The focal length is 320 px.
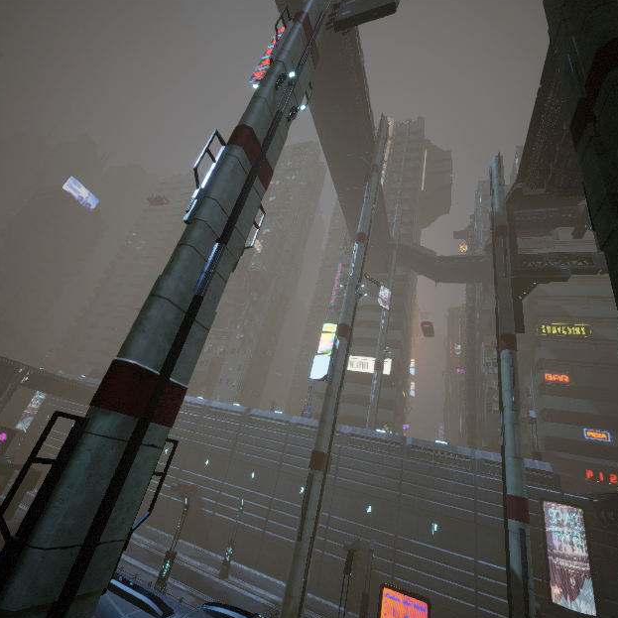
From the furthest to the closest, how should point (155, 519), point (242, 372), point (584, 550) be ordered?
1. point (242, 372)
2. point (155, 519)
3. point (584, 550)

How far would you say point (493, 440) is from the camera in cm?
3717

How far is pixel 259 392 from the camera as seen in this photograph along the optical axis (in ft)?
207

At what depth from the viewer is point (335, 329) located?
2474 centimetres

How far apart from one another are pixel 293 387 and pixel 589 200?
250 ft

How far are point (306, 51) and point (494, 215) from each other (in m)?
18.6

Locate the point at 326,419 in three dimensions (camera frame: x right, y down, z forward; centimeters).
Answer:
(114, 723, 2077)

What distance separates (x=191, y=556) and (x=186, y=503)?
11.5m

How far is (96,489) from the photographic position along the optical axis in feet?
21.9

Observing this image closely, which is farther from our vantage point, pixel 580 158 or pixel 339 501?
pixel 339 501

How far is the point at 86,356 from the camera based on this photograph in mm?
72826

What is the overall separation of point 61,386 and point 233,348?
27.5 meters

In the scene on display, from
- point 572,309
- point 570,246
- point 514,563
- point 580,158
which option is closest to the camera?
point 580,158

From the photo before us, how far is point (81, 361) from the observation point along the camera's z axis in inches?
2859

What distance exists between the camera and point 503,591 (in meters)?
23.1

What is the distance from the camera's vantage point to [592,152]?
7.72 m

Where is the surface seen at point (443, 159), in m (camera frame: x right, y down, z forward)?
(29.21, -32.49, 69.28)

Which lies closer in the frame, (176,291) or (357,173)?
(176,291)

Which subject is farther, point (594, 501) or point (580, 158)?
point (594, 501)

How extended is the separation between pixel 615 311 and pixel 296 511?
43424mm

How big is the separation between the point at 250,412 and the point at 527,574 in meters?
29.1

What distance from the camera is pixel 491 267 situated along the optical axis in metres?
42.7

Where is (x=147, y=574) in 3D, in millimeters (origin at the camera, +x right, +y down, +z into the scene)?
(-11529, 18921, 22411)
